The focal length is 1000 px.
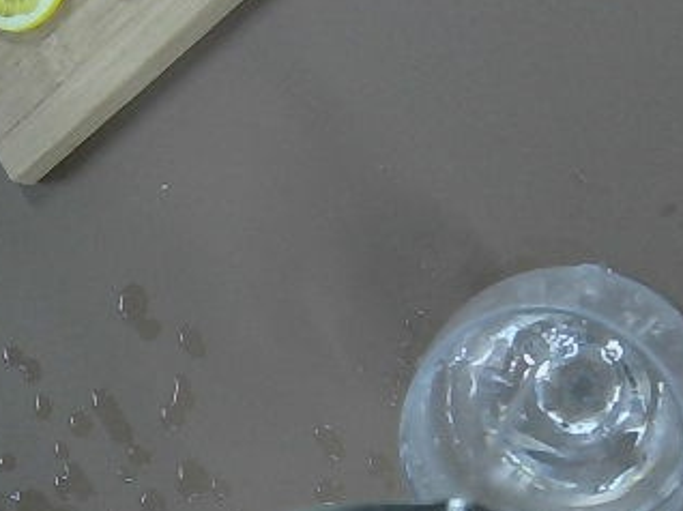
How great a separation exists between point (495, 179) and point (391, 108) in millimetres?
53

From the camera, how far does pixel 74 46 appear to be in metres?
0.46

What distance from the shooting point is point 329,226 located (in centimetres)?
43.8

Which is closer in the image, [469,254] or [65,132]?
[469,254]

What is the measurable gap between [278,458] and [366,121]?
15.4 cm

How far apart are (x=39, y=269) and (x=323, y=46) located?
0.17 metres

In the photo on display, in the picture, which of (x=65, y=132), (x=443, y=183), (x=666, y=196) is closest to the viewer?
(x=666, y=196)

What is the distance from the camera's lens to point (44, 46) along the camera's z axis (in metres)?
0.46

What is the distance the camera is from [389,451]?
42.8 centimetres

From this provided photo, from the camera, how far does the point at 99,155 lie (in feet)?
1.56

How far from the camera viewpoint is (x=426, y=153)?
42.4 centimetres

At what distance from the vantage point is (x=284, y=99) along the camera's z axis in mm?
444

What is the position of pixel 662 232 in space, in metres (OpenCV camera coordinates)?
(0.124, -0.008, 0.394)

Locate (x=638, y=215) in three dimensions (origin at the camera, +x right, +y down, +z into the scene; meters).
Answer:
(0.116, -0.015, 0.397)

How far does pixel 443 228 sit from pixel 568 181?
53 millimetres

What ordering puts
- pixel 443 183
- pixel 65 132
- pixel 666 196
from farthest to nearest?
pixel 65 132, pixel 443 183, pixel 666 196

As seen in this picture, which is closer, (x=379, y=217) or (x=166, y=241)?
(x=379, y=217)

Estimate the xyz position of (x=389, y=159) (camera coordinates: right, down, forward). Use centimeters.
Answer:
(2.0, -4.0, 42.9)

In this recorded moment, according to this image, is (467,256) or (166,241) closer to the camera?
(467,256)

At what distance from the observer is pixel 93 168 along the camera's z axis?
47.5cm

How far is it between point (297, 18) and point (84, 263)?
15.1 cm

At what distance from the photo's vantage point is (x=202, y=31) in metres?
0.45

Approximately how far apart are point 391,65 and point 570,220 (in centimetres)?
9.9
